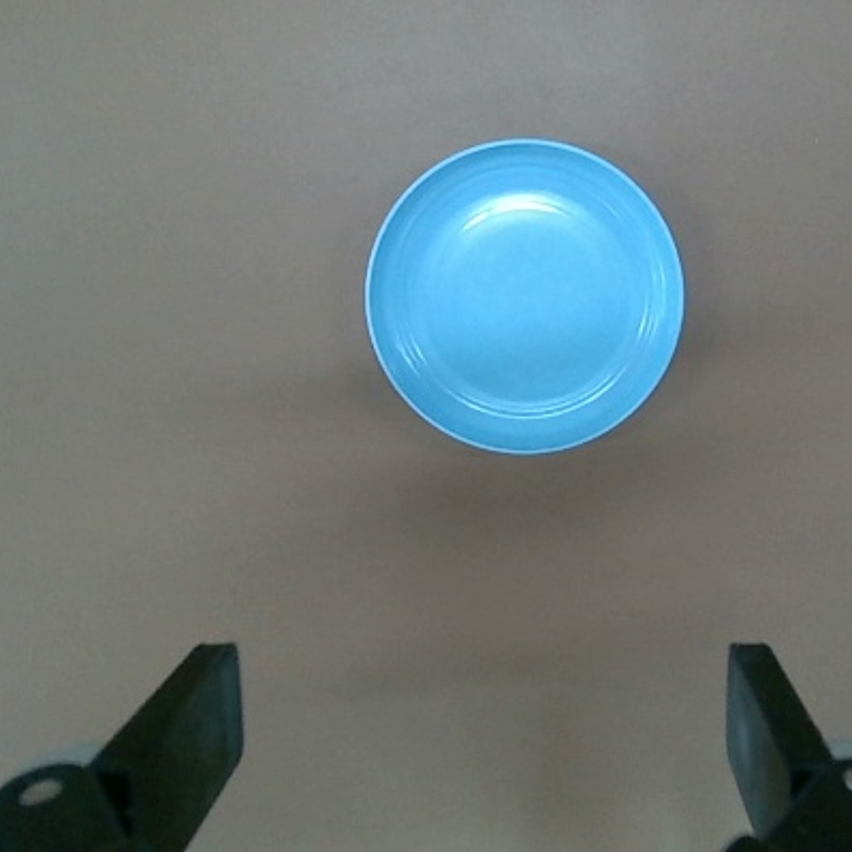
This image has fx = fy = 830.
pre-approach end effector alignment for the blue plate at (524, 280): 0.001 meters to the right; 0.073 meters up
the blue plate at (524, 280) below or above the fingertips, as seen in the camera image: above
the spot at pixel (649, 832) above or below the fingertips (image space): below
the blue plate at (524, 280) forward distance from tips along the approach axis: 0.376 meters
